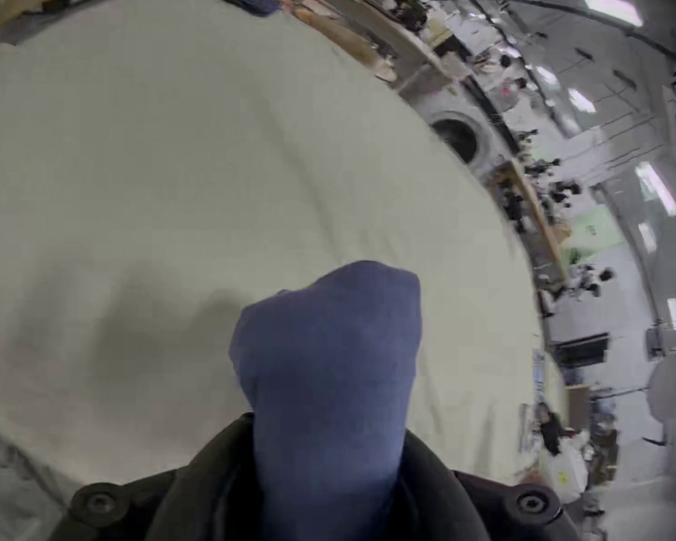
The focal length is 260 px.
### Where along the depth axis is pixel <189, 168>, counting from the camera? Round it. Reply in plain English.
Pixel <189, 168> sits 23 centimetres from the camera.

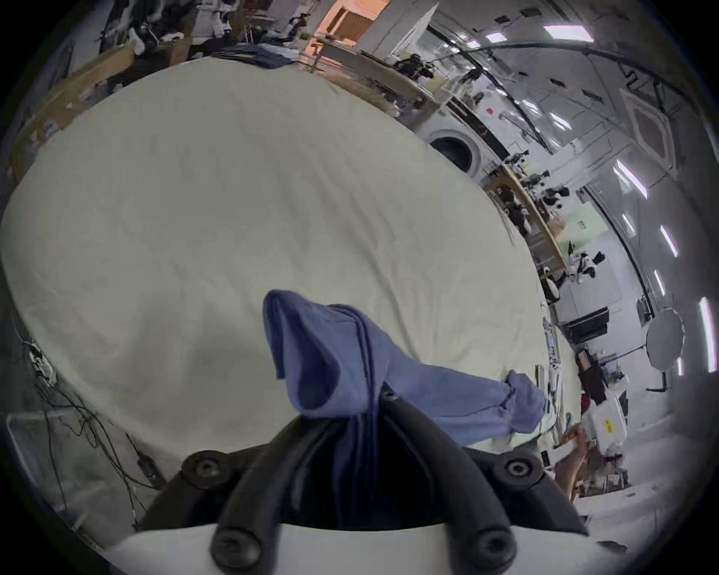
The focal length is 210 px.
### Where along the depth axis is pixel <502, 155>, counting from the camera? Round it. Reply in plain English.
Pixel <502, 155> sits 104 centimetres from the camera.

